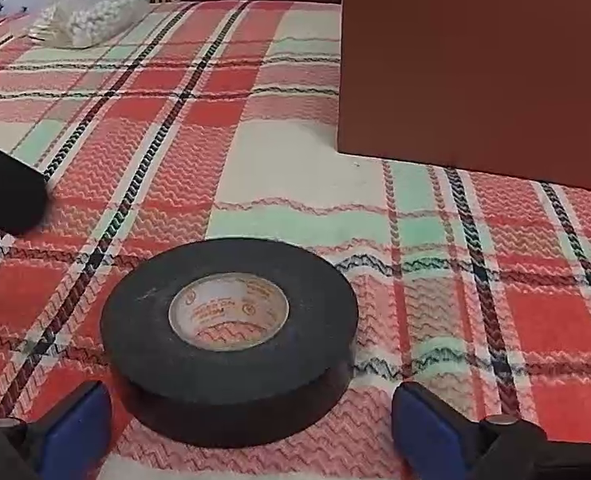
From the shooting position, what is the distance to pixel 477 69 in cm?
25.5

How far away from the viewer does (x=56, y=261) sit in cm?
22.3

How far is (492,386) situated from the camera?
0.558 ft

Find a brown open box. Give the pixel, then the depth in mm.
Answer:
(584, 99), 251 mm

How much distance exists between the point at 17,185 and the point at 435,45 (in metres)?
0.193

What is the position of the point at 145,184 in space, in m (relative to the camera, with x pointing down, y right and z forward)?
(-0.026, -0.070, 0.271)

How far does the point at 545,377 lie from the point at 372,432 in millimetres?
61

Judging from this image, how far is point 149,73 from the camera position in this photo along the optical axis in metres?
0.389

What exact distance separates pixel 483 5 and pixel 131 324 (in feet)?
0.633

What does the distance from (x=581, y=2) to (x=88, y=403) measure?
24.0 centimetres

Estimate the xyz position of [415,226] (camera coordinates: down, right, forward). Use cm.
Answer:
(-0.6, 5.0, 24.6)

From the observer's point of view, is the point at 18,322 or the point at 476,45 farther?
the point at 476,45

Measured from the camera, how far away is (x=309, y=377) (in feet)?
0.485

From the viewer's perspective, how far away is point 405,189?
0.271 m

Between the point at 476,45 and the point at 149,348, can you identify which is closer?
the point at 149,348

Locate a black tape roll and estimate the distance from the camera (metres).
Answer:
(230, 340), 0.159 metres

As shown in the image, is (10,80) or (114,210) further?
(10,80)

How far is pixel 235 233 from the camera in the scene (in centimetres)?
23.8

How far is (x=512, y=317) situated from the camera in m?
0.199
